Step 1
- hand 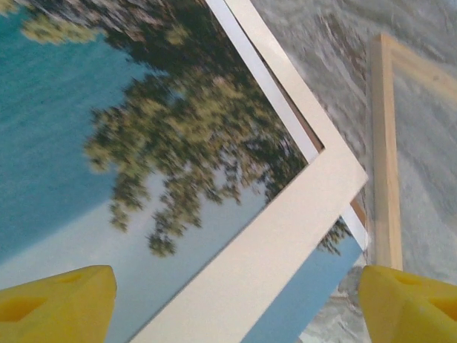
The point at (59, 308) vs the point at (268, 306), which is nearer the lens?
The point at (59, 308) is nearer.
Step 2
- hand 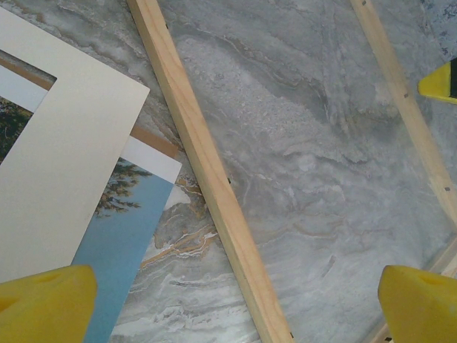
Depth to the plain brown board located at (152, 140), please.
Roughly 19.6cm from the viewpoint.
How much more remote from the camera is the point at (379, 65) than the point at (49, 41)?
About 20.8cm further away.
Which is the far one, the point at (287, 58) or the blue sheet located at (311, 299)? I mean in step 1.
I'd go with the point at (287, 58).
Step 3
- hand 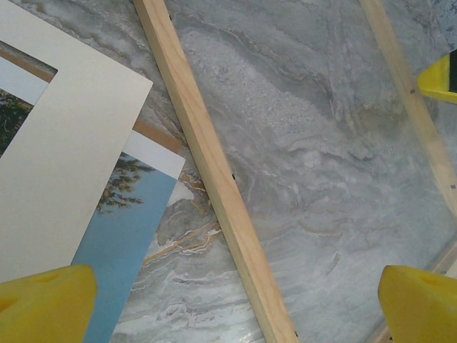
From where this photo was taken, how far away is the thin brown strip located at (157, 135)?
It's roughly 19.1cm from the lens.
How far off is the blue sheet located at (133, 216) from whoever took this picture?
17.0cm.
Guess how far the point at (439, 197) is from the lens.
That's 36.1cm.
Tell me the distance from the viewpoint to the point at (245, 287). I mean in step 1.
Roughly 19.1cm.
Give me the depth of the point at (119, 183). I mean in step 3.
17.1cm or so.
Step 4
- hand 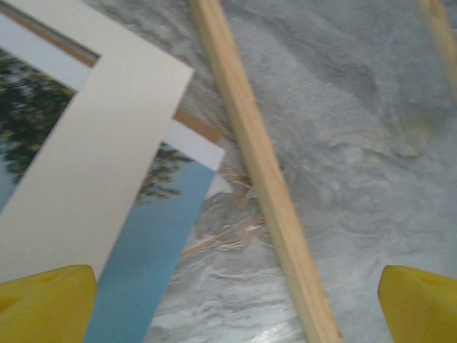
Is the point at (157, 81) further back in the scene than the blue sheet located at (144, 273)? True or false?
true
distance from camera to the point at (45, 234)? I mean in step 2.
Roughly 15.0cm.
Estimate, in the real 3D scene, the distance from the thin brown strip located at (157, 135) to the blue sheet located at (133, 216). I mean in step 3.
About 5.5cm, straight-line.
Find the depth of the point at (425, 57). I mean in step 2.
Somewhere near 47.4cm.
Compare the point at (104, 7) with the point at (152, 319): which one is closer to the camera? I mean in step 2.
It's the point at (152, 319).
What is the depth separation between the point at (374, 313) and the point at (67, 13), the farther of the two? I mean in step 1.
Close to 9.8cm.
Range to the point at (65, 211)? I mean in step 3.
About 15.3cm.
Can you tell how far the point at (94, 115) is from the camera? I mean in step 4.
Somewhere near 15.7cm.
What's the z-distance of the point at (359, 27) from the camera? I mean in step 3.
Around 36.5cm.
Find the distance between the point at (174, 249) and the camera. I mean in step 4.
It's roughly 16.0cm from the lens.
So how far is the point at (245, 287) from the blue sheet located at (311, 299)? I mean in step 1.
Roughly 5.5cm in a straight line.
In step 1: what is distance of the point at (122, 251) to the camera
The point at (122, 251) sits about 16.4cm away.
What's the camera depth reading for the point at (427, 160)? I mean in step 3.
Somewhere near 36.8cm.
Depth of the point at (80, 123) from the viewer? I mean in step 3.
Around 16.8cm.
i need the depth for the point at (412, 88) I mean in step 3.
Close to 39.6cm.
